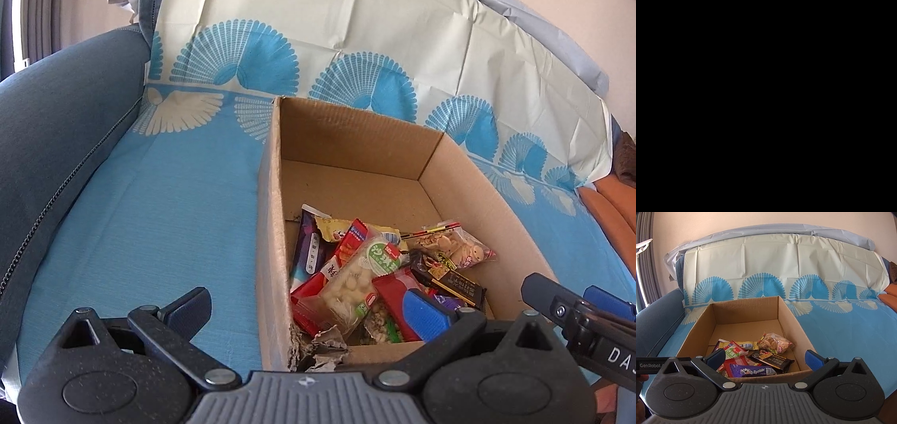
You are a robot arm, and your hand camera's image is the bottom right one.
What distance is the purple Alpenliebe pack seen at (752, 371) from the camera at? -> The camera is 23.0 cm from the purple Alpenliebe pack seen at (752, 371).
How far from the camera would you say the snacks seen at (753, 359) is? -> The snacks seen at (753, 359) sits about 30.7 cm away.
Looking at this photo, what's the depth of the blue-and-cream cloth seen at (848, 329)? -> The blue-and-cream cloth seen at (848, 329) sits about 45.3 cm away.
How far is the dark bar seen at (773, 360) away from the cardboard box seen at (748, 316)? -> It's about 24.6 cm.
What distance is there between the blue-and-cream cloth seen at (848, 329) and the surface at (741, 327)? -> About 46.6 cm apart.
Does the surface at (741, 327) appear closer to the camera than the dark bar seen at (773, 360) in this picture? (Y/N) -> N
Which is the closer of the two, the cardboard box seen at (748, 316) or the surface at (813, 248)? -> The cardboard box seen at (748, 316) is the nearer one.
